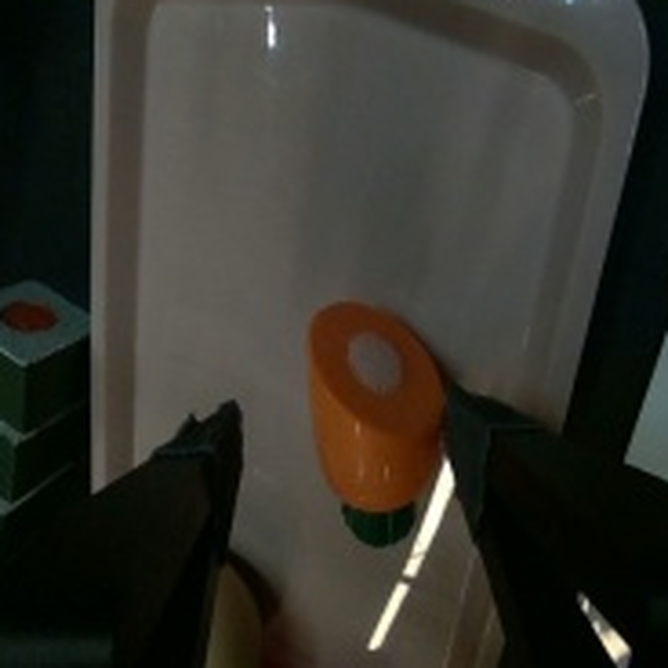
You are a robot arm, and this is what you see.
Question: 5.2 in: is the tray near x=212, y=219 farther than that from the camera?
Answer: yes

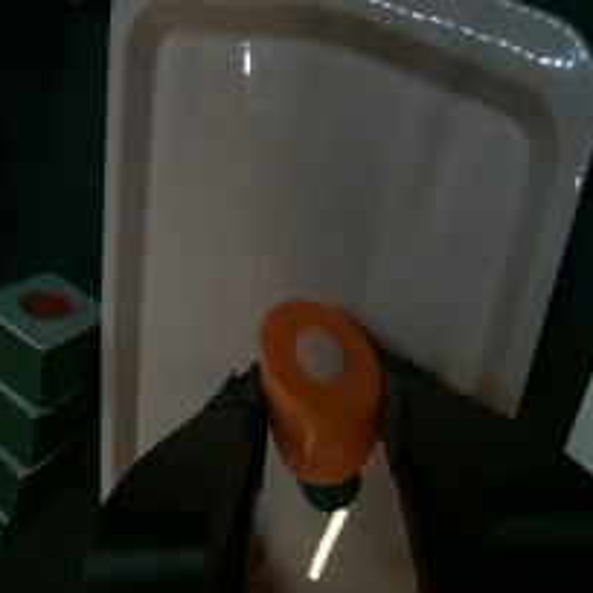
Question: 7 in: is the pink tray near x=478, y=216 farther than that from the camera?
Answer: no

